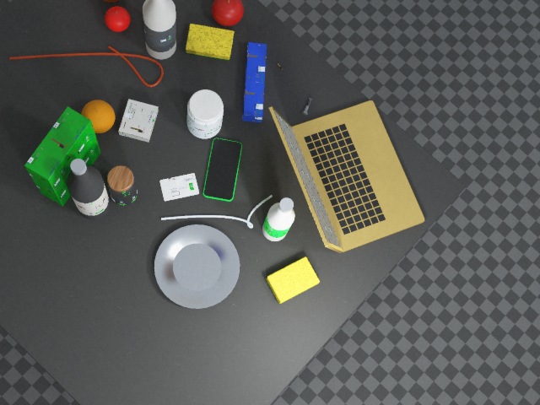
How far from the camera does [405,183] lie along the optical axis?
78.76 inches

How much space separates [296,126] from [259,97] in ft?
0.386

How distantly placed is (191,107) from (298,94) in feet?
1.009

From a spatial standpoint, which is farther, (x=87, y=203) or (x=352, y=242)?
(x=352, y=242)

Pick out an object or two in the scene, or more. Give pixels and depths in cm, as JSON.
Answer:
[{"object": "phone", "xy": [223, 170], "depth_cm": 196.4}, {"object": "laptop", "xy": [350, 176], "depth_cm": 198.9}]

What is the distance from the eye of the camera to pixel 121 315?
1.856m

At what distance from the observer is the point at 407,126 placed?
2931 mm

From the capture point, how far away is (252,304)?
1.895 metres

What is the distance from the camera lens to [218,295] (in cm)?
187.8

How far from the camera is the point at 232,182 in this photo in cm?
195.8

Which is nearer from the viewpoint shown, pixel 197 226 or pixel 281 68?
pixel 197 226

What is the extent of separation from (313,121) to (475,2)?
1.393 meters

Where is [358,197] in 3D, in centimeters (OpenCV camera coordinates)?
(21.6, -1.1, 197.8)

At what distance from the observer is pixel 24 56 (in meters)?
1.988

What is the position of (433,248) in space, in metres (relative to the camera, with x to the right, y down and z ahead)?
(0.569, 0.160, 2.820)

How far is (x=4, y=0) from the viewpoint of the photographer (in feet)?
9.497

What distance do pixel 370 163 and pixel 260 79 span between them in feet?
1.125

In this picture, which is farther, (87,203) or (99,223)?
(99,223)
